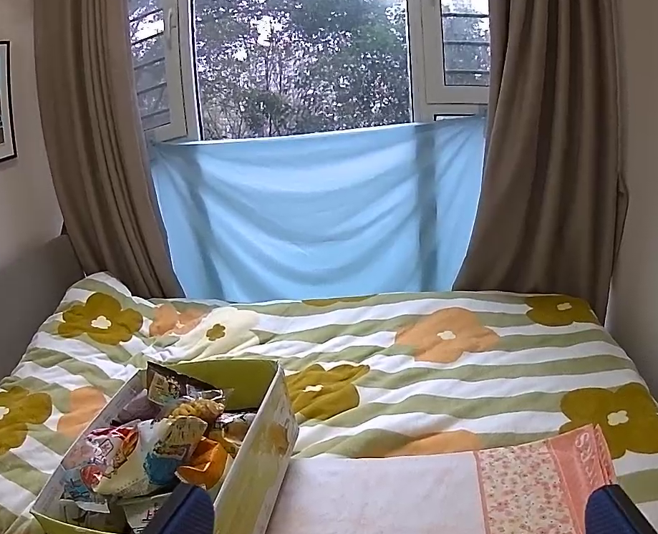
The flower-striped quilt near [468, 363] and the spot at [182, 476]: which one is nearer to the camera? The spot at [182, 476]
The green cardboard box near [253, 520] and the spot at [281, 480]: which one is nearer to the camera? The green cardboard box near [253, 520]
The spot at [278, 377] and the spot at [550, 302]: which one is nearer to the camera? The spot at [278, 377]
The spot at [618, 502] and the spot at [608, 374]: which one is nearer to the camera? The spot at [618, 502]
Depth of the spot at [581, 139] from the viewer? No need to be exact. 124 centimetres
How far do you reckon the flower-striped quilt near [468, 363] is from the green cardboard box near [253, 520]? No need to be exact. 78 centimetres
I'm wondering how far the spot at [550, 302] is from the spot at [281, 480]. No need to be exact. 112 centimetres
Kindly provide the distance between the spot at [581, 139] and the spot at [278, 377]. No need to be exact. 126 centimetres
